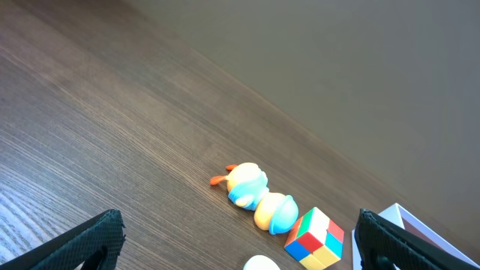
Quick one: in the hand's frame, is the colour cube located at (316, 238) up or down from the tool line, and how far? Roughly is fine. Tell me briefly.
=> It's 6 in down in the gripper's frame.
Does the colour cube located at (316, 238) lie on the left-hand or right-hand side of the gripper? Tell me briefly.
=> Pretty sure it's right.
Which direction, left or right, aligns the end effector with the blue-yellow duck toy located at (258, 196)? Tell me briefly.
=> Right.
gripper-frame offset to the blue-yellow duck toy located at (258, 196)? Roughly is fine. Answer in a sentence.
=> It's 1 in right, 5 in down and 7 in forward in the gripper's frame.
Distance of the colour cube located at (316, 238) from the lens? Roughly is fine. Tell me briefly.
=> Looks like 11 in.
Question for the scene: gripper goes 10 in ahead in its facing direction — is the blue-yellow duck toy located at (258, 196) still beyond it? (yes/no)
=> no
